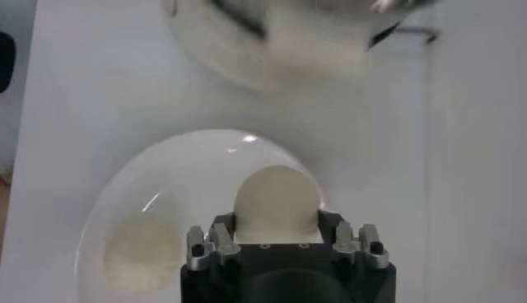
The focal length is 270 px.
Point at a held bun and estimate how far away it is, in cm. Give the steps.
Pixel: (276, 203)
Edges: (234, 205), (319, 205)
Span in pixels = 319 - 234 = 85 px
Real span ~ 6.9 cm
Depth = focal length * real span / span in pixels = 270 * 6.9 / 85 = 21.9 cm
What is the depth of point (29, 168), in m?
0.298
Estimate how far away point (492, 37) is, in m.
0.401
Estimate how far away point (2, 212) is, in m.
0.772
